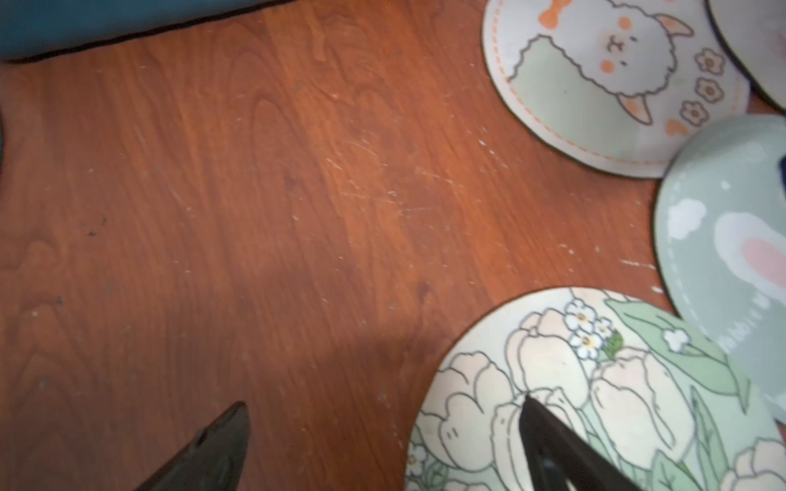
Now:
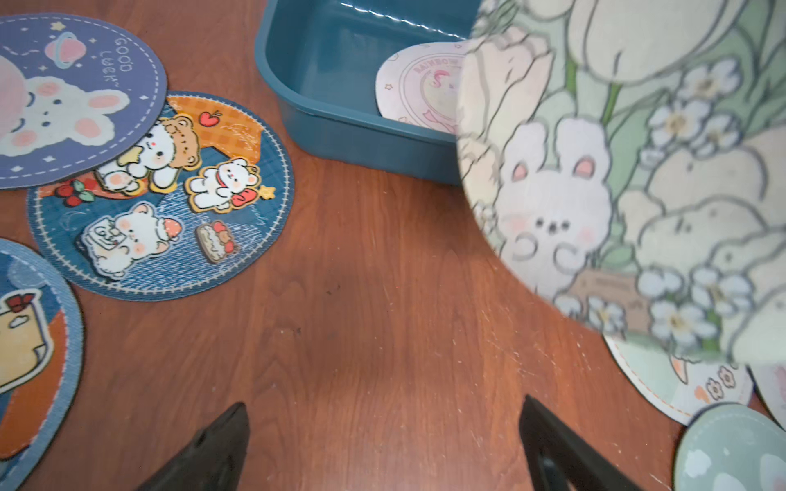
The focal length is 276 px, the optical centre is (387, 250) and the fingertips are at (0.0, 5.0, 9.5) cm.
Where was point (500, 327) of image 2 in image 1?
[360, 168]
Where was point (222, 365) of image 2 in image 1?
out of view
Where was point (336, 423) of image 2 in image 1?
[146, 393]
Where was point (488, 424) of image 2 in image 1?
[370, 300]
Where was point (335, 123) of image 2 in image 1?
out of view
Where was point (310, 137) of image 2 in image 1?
out of view
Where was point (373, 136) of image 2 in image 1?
out of view
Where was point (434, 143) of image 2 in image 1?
out of view
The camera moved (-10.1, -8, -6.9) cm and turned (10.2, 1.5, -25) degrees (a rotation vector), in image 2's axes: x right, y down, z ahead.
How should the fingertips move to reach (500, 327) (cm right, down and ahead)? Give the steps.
Same point in image 1: (360, 168)
Lens distortion: small
With the camera's turn undone = (360, 168) rotated by (-10.2, -1.5, 25) degrees = (380, 213)
Parallax in x = 380 - 500 = -120 px
Pixels from centre = 380 - 387 = -7 px
Depth = (focal length * move right - pixels from centre * move ahead) / parallax = (276 * (-10.1) - (-7) * (-6.9)) / (-120) = (-2787.6 - 48.3) / (-120) = -2835.9 / (-120) = 23.6 cm
Right of the camera: about 9.7 cm
Down from the camera: about 6.1 cm
From the fingertips = (right, down, depth) - fingertips = (9.7, 6.1, 23.6) - (0.0, 5.0, 9.5) = (9.7, 1.1, 14.1) cm
Between the fingers? no
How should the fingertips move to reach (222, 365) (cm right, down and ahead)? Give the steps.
Same point in image 1: out of view, so can't triangulate
Depth by eye: about 18.4 cm
Right of the camera: about -11.0 cm
Down from the camera: about 7.1 cm
From the fingertips = (right, down, depth) - fingertips = (-11.0, 7.1, 18.4) - (0.0, 5.0, 9.5) = (-11.0, 2.1, 8.9) cm
Between the fingers? no
